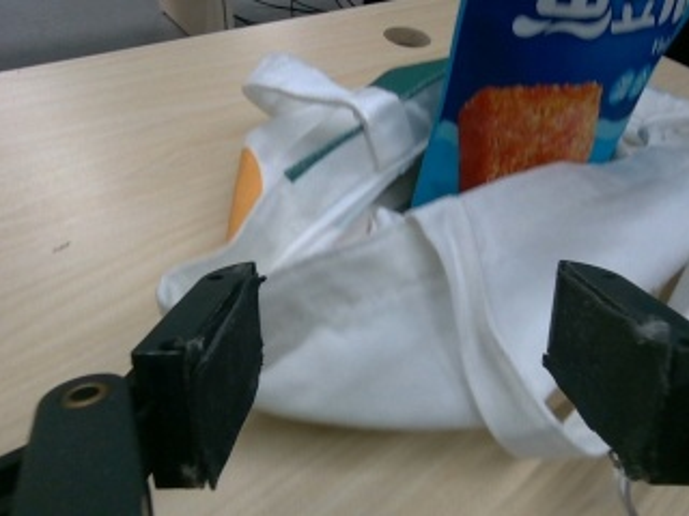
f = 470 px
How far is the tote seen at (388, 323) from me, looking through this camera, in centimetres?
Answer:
18.6 cm.
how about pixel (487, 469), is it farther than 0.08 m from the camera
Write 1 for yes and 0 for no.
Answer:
1
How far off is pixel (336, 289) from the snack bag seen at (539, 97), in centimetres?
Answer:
12.3 cm.
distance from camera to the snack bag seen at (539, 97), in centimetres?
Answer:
20.1 cm.
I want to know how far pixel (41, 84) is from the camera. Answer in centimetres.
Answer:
35.8 cm.
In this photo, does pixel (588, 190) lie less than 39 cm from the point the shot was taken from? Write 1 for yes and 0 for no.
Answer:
1
